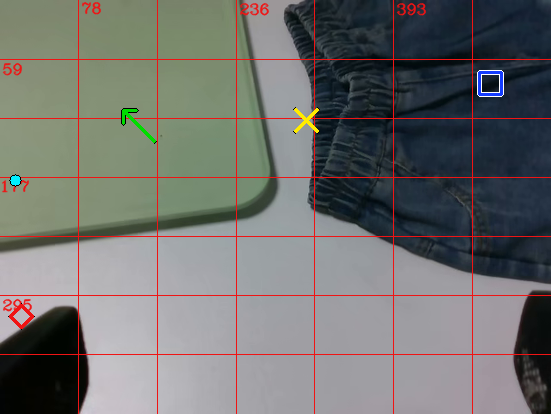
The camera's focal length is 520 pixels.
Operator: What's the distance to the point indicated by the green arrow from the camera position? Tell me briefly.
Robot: That's 17.8 inches.
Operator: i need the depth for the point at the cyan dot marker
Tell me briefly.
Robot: That's 16.6 inches.
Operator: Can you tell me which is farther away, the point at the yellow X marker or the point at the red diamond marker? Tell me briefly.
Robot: That's the point at the yellow X marker.
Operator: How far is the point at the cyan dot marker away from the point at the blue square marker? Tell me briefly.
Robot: About 15.4 inches apart.
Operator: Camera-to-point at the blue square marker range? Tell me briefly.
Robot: It's roughly 17.0 inches from the lens.
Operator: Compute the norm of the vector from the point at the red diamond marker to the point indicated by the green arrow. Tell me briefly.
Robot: Around 7.3 inches, point to point.
